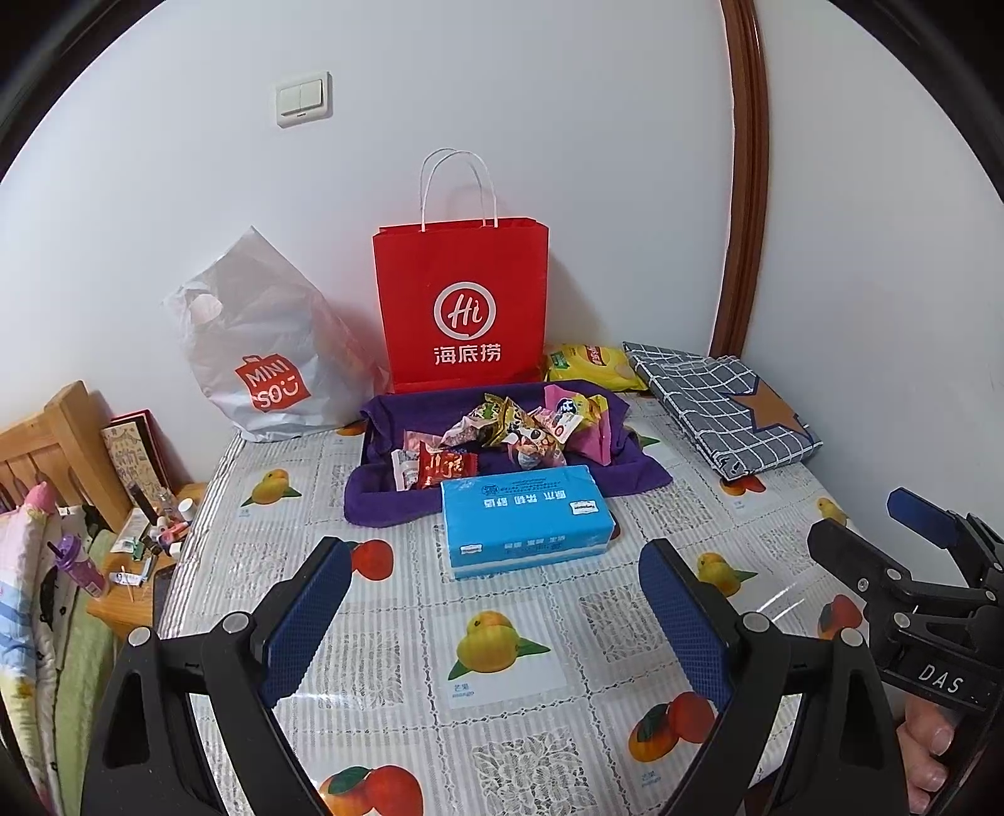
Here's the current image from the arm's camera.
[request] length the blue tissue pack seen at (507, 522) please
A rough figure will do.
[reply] 15 centimeters
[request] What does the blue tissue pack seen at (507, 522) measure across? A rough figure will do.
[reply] 9 centimeters
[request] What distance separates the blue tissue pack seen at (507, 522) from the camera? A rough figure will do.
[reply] 34 centimeters
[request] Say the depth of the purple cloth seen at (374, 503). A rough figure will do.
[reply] 39 centimeters
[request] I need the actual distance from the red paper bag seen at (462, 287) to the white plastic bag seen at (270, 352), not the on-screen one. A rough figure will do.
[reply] 27 centimeters
